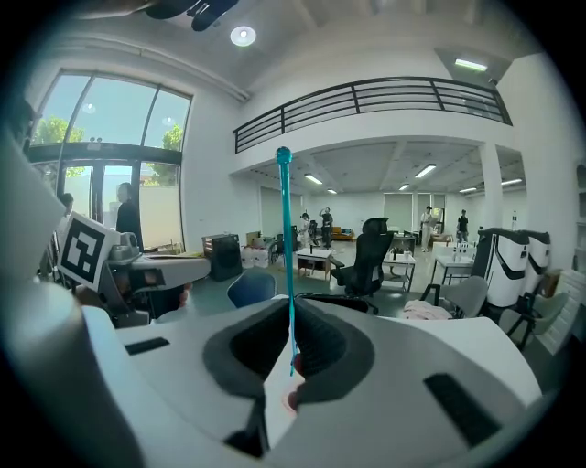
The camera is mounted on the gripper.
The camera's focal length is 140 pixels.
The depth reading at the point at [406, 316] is seventy-five centimetres.
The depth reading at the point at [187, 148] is two hundred twenty-four centimetres.
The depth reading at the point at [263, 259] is three hundred twenty-four centimetres.
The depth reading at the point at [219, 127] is two hundred seventy-four centimetres.
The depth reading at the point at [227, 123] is two hundred ninety-one centimetres.
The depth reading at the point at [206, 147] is two hundred fifty-nine centimetres.
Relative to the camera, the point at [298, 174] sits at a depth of four hundred twenty-four centimetres.
